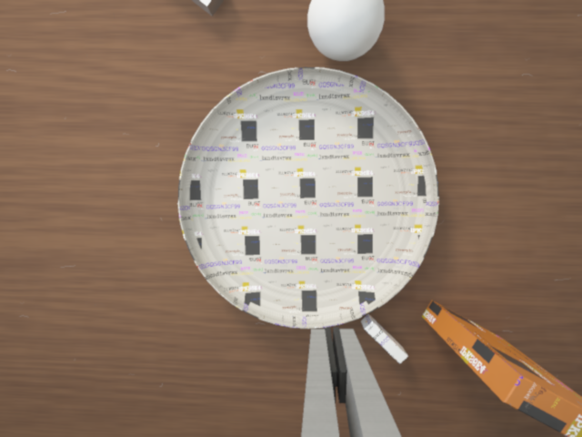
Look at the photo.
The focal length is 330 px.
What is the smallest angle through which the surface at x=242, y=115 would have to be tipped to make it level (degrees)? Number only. 24
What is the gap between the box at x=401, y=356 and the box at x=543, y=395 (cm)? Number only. 3.8
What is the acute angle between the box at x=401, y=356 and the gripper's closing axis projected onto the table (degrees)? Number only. 45
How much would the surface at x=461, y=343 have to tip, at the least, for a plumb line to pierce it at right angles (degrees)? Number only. 90
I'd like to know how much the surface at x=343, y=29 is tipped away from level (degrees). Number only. 39
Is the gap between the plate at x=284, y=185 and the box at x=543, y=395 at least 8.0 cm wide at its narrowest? no
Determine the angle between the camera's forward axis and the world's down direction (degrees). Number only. 5
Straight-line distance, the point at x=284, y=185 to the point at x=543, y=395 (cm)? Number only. 25.4
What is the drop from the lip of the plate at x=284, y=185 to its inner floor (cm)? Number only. 2.5
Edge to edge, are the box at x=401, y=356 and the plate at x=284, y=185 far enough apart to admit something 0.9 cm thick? yes
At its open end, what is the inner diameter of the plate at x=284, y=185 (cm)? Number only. 24.4
